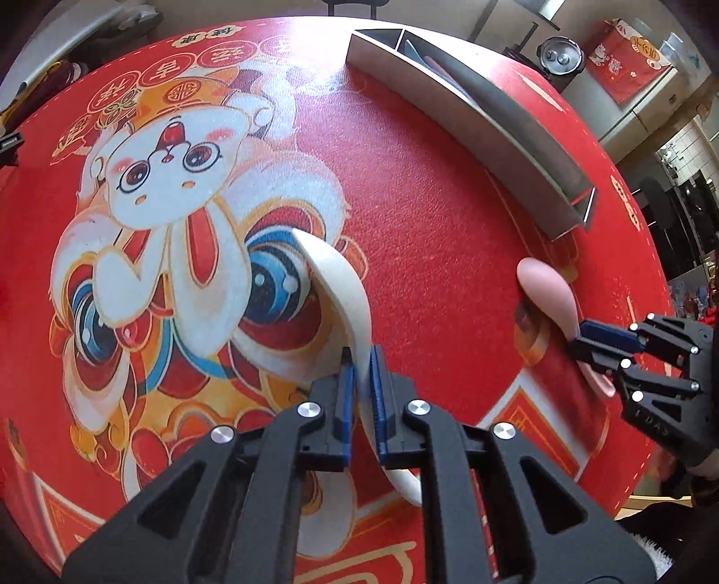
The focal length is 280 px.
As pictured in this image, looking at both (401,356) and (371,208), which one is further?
(371,208)

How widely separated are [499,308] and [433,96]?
0.18 metres

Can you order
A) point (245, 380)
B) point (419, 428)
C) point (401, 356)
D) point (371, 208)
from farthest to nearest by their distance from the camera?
point (371, 208) > point (401, 356) > point (245, 380) > point (419, 428)

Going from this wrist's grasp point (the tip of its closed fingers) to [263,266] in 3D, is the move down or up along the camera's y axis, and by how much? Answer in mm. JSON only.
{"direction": "up", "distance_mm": 46}

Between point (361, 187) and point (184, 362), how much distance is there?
5.66 inches

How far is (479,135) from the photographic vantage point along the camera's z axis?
0.18 metres

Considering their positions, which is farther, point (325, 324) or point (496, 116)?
point (496, 116)

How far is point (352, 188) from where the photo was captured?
0.541 feet

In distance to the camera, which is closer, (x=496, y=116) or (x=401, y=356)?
(x=401, y=356)

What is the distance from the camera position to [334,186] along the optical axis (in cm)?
16.2

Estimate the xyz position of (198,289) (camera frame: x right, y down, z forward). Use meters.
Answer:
(-0.083, 0.000, 0.126)

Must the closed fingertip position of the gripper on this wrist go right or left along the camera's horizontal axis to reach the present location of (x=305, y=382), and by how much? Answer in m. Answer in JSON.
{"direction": "left", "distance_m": 0.025}

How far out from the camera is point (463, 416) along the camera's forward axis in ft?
0.44

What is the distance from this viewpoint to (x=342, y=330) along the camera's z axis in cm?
13.6

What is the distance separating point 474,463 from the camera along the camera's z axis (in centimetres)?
6.4

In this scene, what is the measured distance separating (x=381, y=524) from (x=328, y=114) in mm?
273

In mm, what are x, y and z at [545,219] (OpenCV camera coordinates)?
(154, -57, 187)

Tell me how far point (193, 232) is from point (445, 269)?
14.9cm

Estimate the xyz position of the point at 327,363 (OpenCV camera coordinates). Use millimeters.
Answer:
(-15, 36, 130)

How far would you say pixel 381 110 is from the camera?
199 millimetres

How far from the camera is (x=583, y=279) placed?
0.20 meters

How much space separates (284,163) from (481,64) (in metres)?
0.41

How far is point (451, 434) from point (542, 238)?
0.661 feet

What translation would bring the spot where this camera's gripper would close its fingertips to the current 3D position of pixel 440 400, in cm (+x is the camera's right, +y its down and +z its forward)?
(4.4, 2.5, 0.5)

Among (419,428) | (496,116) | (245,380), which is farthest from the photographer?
(496,116)

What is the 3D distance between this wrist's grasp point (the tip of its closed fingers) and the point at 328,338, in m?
0.02

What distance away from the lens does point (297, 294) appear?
0.450ft
